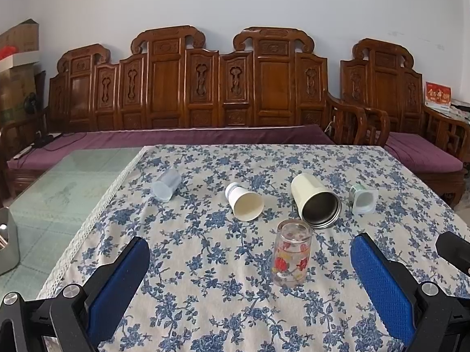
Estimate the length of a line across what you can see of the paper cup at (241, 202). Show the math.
Actual size ≈ 6.3 cm
Edges: (234, 216), (249, 190)
Size in pixels = √((249 - 234)² + (216 - 190)²) = 30 px
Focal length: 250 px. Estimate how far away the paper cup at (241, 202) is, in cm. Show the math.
Depth = focal length · actual size / size in pixels = 250 · 6.3 / 30 = 52.5 cm
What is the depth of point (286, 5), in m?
1.398
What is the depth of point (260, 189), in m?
0.670
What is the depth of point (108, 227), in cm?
48.7
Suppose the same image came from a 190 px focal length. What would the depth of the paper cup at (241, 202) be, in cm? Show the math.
Depth = focal length · actual size / size in pixels = 190 · 6.3 / 30 = 39.9 cm
